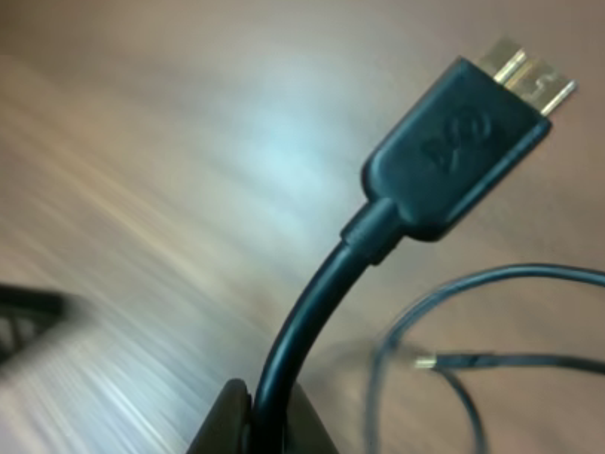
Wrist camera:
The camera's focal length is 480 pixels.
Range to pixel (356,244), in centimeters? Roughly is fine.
7 centimeters

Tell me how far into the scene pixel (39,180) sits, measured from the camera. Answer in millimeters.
538 millimeters

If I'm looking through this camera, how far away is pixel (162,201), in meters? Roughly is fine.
0.45 meters

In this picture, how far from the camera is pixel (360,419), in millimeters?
348 millimeters

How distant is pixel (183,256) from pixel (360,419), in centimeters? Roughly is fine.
20 centimeters

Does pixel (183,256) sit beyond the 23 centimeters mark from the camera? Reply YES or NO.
YES

